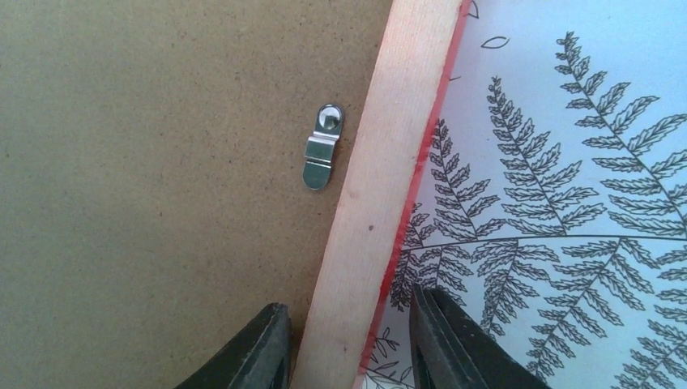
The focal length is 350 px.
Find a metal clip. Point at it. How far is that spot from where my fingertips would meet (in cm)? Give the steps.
Where the fingertips would meet: pixel (352, 321), depth ≈ 9.5 cm
Metal clip: pixel (325, 135), depth ≈ 9.4 cm
Forward = object depth - fingertip depth = 9.4 - 9.5 = -0.1 cm
Right of the fingertips ≈ -0.7 cm
Down from the fingertips ≈ -5.1 cm
Straight-line distance = √(forward² + right² + down²) = √((-0.1)² + (-0.7)² + (-5.1)²) = 5.1 cm
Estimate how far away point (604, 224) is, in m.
0.085
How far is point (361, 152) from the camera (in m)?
0.085
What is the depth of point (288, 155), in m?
0.099
